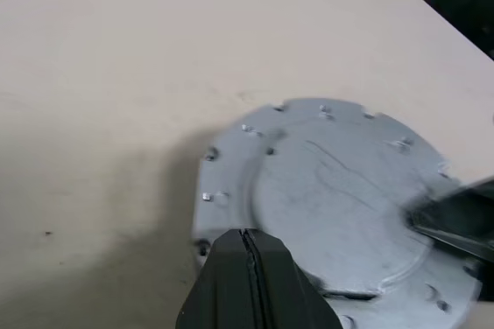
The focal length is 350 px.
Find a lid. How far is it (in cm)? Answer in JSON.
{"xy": [346, 219], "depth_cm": 10.7}
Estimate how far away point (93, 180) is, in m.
0.129
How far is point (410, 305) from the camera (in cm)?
10.0
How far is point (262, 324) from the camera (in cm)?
6.0
